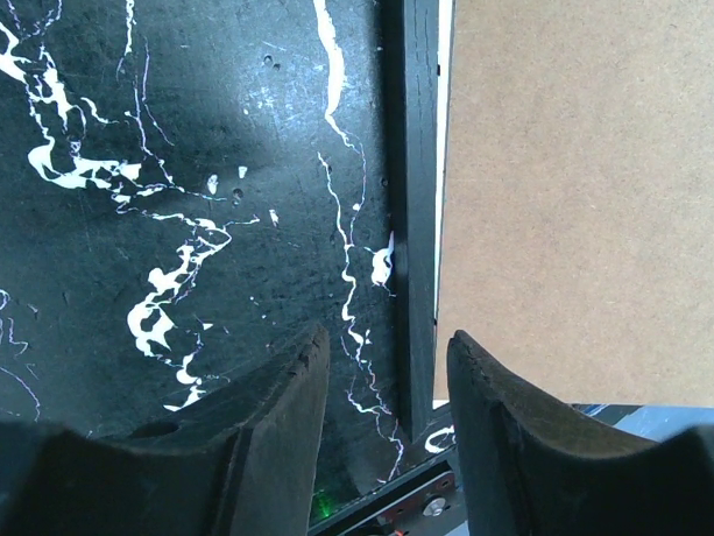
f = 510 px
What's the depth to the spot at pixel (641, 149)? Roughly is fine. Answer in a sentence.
The distance from the camera to the spot at pixel (641, 149) is 21 centimetres.
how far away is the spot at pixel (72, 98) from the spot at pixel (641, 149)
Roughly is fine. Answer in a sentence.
Between the spot at pixel (641, 149) and the spot at pixel (72, 98), the distance is 22 centimetres.
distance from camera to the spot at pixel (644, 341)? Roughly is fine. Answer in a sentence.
Looking through the camera, the spot at pixel (644, 341) is about 26 centimetres away.
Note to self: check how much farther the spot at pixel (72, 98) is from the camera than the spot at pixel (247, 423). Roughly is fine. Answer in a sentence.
Subtracting the depth of the spot at pixel (247, 423) from that of the spot at pixel (72, 98) gives 8 centimetres.
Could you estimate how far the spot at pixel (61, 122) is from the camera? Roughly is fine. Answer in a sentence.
The distance between the lens and the spot at pixel (61, 122) is 16 centimetres.
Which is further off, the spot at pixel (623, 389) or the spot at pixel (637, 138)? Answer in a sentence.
In terms of distance to the camera, between the spot at pixel (623, 389) and the spot at pixel (637, 138) the larger belongs to the spot at pixel (623, 389).
